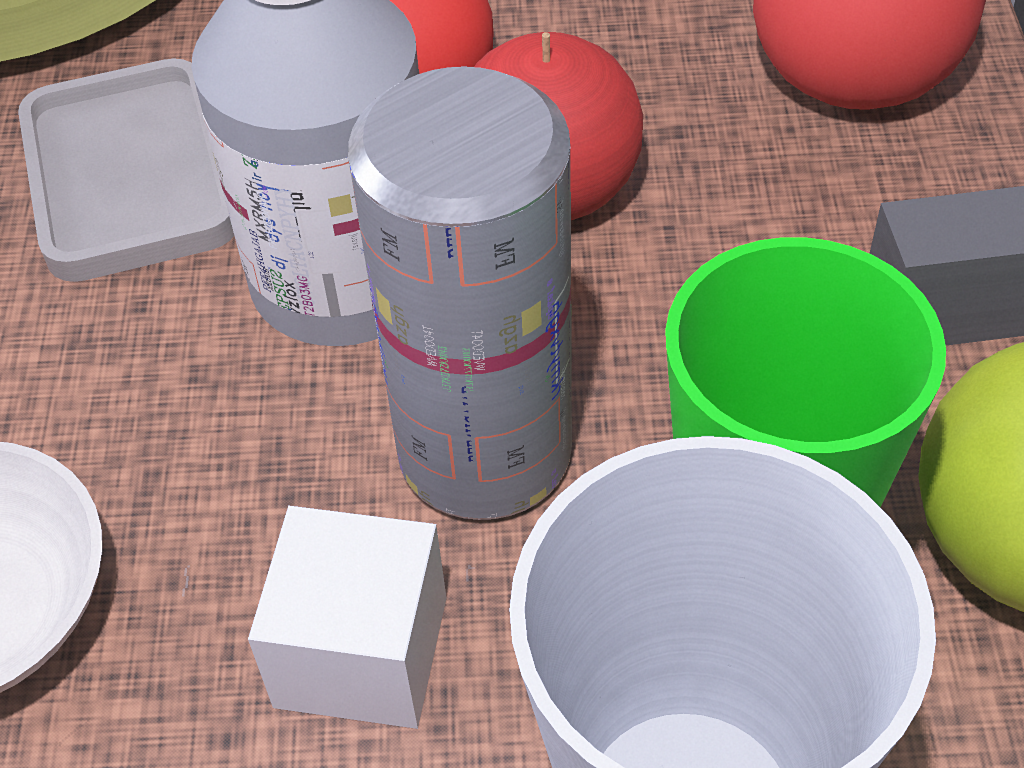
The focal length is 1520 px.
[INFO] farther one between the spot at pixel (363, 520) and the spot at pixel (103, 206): The spot at pixel (103, 206).
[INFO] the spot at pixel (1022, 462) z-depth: 15.0 inches.
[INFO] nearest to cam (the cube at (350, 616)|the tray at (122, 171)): The cube.
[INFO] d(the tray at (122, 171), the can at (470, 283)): 8.9 inches.
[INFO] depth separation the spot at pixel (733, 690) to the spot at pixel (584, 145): 3.5 inches.
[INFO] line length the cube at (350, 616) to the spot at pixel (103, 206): 8.4 inches.
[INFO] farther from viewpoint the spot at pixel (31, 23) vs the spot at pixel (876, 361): The spot at pixel (31, 23).
